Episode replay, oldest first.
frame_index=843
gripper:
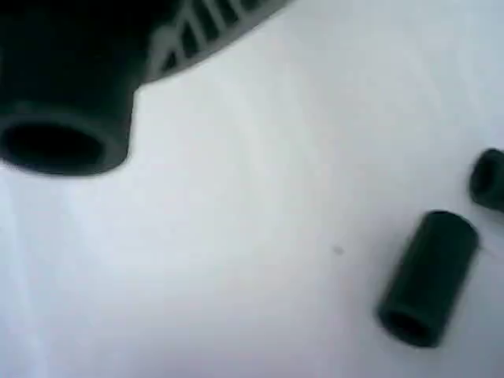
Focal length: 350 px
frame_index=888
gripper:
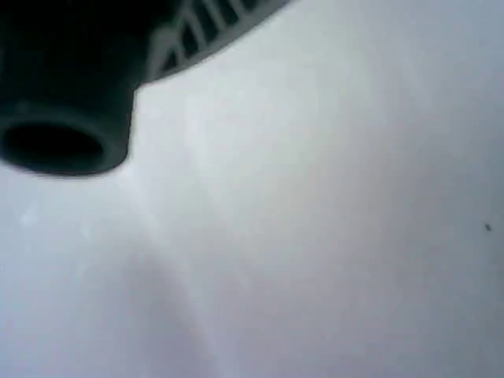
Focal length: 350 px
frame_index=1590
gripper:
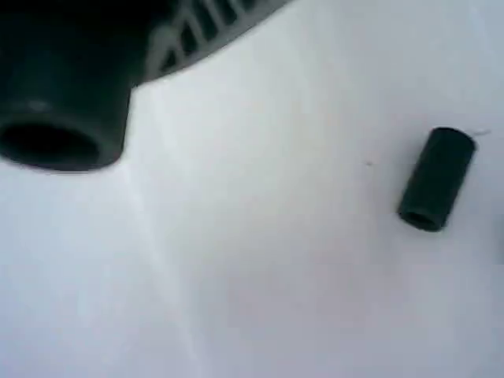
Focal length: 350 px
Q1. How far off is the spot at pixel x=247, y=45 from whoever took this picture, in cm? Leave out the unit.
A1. 25.1

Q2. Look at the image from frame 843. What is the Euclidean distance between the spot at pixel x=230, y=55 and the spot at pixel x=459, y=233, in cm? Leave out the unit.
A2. 16.9

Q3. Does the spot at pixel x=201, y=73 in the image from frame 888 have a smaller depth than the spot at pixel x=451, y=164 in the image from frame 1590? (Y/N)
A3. Y.

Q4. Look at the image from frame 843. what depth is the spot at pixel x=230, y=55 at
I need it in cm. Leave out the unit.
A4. 19.7

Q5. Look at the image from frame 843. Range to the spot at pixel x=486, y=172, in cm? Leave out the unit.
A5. 20.9

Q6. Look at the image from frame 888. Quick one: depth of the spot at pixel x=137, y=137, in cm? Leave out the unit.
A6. 19.0

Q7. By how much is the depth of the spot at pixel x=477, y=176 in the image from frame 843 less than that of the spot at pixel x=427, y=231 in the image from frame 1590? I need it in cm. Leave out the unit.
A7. 3.8

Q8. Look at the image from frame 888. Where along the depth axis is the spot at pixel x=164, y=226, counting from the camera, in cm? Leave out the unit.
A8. 20.4

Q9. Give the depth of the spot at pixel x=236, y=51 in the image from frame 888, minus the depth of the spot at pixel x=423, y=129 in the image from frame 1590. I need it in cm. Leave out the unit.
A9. -7.0

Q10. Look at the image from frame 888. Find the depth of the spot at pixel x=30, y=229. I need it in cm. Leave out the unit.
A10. 21.1

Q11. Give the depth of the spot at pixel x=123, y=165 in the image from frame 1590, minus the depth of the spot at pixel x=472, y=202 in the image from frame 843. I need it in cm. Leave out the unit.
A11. 5.3

